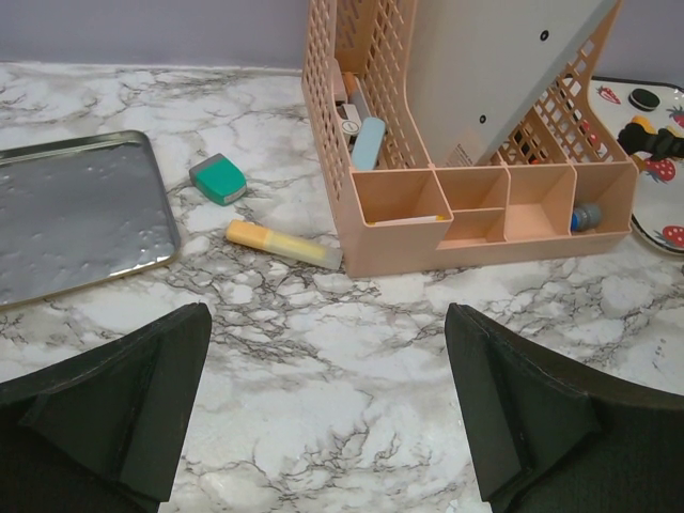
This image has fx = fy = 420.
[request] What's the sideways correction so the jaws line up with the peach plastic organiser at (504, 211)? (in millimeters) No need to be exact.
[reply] 169 mm right
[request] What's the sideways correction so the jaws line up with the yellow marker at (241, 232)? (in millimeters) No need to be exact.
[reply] 97 mm left
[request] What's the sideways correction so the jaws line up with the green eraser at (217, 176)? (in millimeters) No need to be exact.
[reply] 130 mm left
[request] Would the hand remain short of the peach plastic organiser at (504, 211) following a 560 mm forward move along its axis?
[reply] no
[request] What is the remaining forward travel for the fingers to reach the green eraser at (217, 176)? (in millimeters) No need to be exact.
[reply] 275 mm
